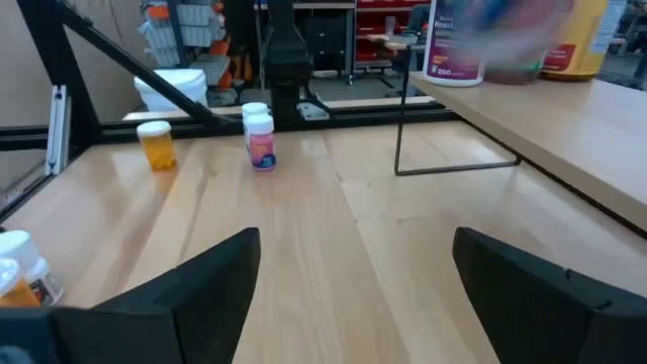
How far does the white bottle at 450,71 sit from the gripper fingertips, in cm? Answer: 28.6 centimetres
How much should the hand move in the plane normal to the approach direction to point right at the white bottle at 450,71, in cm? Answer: 11.7 centimetres right; 4.6 centimetres up
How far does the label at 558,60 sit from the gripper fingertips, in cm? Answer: 37.1 centimetres
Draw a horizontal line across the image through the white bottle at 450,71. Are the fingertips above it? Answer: no
